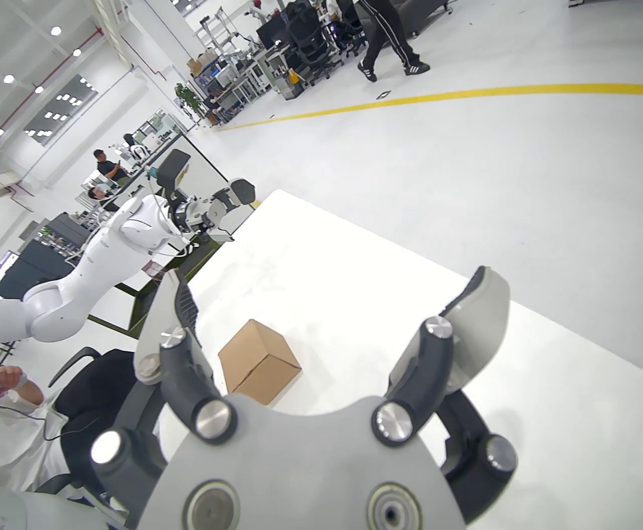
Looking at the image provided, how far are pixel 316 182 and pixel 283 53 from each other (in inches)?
96.02

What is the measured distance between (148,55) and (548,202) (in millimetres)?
6150

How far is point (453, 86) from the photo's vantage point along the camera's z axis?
1.733 metres

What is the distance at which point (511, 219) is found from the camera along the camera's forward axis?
94.0 centimetres

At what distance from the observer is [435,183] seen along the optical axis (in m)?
1.278

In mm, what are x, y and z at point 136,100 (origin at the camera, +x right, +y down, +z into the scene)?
(-3562, -2935, 4444)

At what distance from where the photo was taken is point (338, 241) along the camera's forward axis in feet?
1.619

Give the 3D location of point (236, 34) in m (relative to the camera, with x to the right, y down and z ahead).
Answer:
(-1.375, -3.632, 3.826)

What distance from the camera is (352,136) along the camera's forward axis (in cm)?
212.6

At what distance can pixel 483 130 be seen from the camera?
132.0 centimetres

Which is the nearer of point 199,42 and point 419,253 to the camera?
point 419,253

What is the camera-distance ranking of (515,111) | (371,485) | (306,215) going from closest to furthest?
(371,485)
(306,215)
(515,111)

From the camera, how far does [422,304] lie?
324mm

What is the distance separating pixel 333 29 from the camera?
10.485 feet

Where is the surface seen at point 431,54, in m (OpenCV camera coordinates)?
(1.133, -1.940, 2.262)

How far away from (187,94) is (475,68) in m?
4.367

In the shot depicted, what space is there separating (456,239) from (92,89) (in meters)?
6.734

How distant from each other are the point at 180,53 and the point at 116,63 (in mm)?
1768

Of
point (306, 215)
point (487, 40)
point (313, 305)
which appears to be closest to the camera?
point (313, 305)

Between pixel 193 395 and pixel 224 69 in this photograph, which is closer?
pixel 193 395

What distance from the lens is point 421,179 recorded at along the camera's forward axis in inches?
53.42

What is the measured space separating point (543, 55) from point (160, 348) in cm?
244.1

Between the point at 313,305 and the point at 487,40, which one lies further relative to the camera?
the point at 487,40
